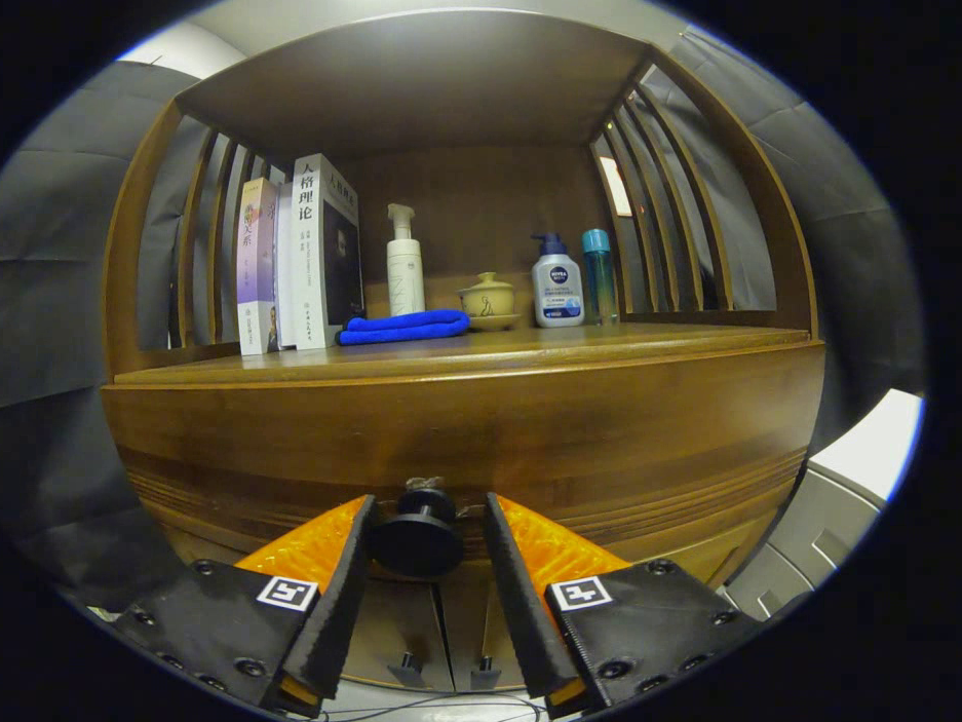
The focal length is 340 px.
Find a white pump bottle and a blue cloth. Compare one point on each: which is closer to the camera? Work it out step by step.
White pump bottle: at (405, 249), depth ≈ 38.8 cm
Blue cloth: at (436, 324), depth ≈ 34.4 cm
Compare the depths: 34.4 < 38.8
Closer to the camera: blue cloth
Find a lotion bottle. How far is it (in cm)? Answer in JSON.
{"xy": [555, 272], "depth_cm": 38.3}
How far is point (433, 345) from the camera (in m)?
0.251
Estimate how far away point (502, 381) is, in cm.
14.6
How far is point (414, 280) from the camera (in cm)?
39.4
